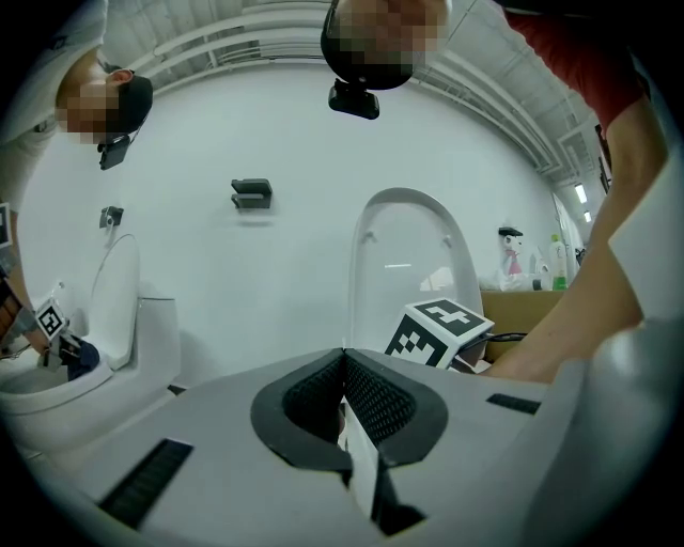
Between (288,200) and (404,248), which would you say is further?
(288,200)

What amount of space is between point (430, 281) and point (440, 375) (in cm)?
44.1

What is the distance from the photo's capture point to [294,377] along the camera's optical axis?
70mm

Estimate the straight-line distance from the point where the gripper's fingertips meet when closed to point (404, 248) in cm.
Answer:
41.7

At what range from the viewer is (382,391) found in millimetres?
69

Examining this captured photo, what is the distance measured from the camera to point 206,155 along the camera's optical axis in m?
0.655

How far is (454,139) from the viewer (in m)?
0.932

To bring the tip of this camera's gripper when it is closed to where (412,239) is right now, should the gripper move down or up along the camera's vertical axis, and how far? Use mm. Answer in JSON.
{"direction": "up", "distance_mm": 145}

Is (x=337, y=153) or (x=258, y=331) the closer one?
(x=258, y=331)

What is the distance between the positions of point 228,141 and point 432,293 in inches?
49.45

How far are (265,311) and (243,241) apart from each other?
13.28 inches

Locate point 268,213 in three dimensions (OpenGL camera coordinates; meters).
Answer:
(-0.338, 0.266, -0.703)

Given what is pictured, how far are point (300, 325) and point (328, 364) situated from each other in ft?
2.172

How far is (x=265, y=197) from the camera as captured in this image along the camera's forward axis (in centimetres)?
70.3

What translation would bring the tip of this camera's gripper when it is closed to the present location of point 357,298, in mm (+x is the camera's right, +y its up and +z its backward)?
(36, -22, -303)

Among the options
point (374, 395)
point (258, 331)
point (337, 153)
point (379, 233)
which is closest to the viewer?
point (374, 395)

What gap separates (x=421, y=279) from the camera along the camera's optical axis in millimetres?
448

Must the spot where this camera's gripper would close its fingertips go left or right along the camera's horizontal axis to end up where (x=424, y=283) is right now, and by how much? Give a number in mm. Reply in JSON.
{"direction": "right", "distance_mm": 241}

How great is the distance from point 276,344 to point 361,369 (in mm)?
725

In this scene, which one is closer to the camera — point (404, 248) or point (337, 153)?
point (404, 248)

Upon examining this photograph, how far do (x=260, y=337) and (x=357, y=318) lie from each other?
0.524 m

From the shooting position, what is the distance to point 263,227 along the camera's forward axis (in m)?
0.697

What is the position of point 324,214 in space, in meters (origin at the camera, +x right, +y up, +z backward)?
(-0.077, 0.262, -0.740)

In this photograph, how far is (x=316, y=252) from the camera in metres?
0.727

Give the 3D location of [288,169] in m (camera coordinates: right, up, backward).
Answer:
(-0.266, 0.509, -0.723)

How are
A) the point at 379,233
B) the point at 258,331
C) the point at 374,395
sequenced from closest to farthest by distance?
the point at 374,395 → the point at 379,233 → the point at 258,331

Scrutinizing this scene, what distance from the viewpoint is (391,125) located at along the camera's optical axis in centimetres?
83.5
